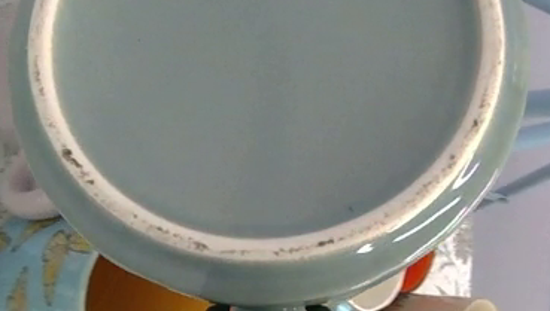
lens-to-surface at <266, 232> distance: 110 millimeters
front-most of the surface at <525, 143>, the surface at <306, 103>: the surface at <306, 103>
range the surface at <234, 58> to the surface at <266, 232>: 33 millimeters
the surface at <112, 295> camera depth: 377 millimeters
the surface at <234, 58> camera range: 121 millimeters
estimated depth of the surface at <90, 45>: 121 millimeters
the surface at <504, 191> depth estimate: 517 millimeters
